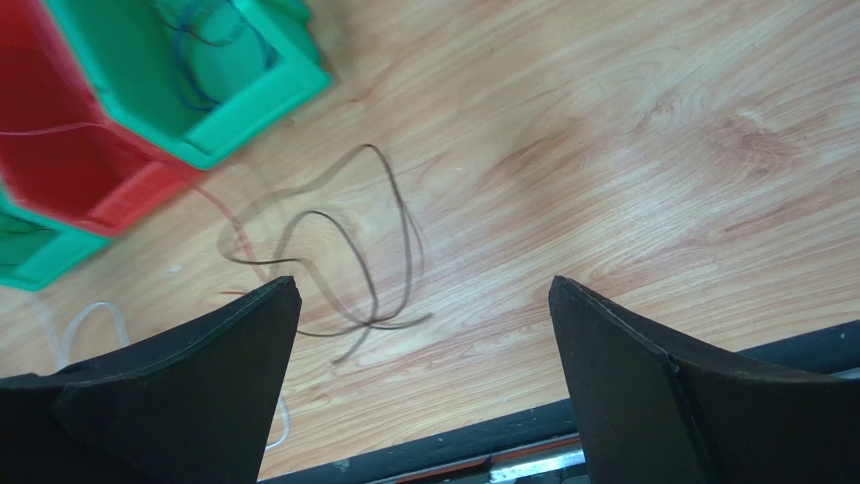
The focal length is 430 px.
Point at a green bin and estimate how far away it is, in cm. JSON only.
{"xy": [261, 79], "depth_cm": 26.4}
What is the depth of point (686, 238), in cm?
25.4
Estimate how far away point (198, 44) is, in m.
0.320
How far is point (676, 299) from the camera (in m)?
0.263
